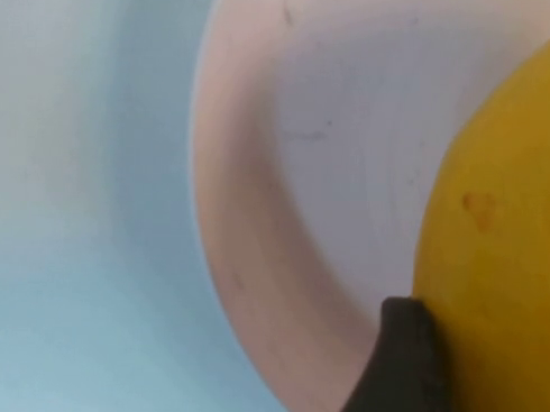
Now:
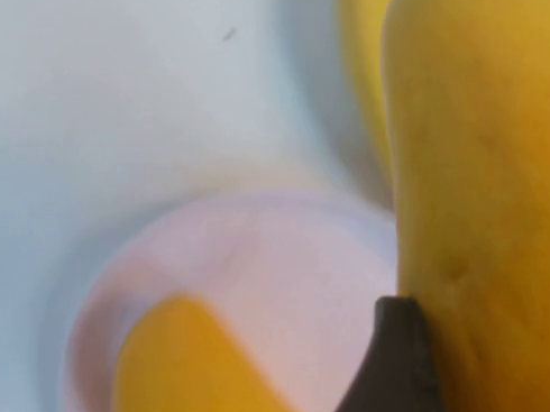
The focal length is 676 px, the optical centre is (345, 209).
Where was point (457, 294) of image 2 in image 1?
moved
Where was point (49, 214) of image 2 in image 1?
out of view
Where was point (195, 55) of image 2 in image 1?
out of view
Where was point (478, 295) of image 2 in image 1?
moved
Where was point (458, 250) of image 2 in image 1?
moved
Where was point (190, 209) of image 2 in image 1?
out of view
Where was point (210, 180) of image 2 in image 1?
out of view
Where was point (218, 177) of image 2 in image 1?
out of view
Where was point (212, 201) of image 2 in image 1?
out of view
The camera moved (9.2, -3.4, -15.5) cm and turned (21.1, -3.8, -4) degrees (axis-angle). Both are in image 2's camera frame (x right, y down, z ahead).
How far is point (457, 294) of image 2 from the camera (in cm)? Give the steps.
Match in image 1: it moved, so can't triangulate
Depth by eye ~ 10.0 cm
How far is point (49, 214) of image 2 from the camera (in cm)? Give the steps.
Match in image 1: out of view, so can't triangulate
Depth by eye ~ 32.0 cm
